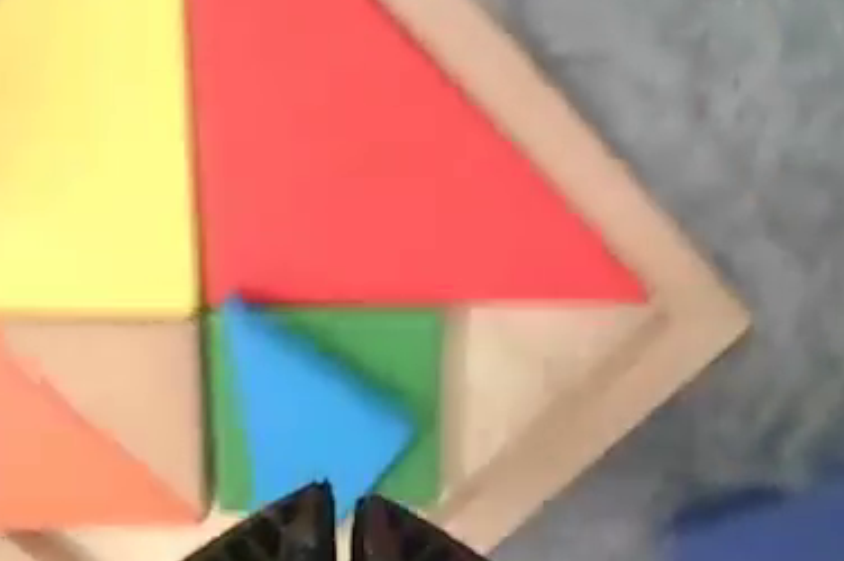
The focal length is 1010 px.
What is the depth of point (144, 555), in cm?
17.4
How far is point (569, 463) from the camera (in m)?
0.17
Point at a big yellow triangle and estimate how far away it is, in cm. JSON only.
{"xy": [23, 189], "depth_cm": 14.8}
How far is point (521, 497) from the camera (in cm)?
16.9
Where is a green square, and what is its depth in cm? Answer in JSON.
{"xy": [391, 346], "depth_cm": 15.7}
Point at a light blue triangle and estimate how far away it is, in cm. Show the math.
Position in the image: (317, 422)
Edge pixels: (251, 468), (327, 357)
Apparent span = √((327 - 251)² + (468 - 357)²) = 135 px
Actual span ≈ 2.2 cm
Distance = focal length × actual span / apparent span = 1010 × 2.2 / 135 = 16.5 cm
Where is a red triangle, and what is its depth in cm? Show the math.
Position in the image: (358, 182)
Edge pixels: (203, 251), (419, 49)
Apparent span = √((419 - 203)² + (251 - 49)²) = 296 px
Actual span ≈ 4.4 cm
Distance = focal length × actual span / apparent span = 1010 × 4.4 / 296 = 15.0 cm
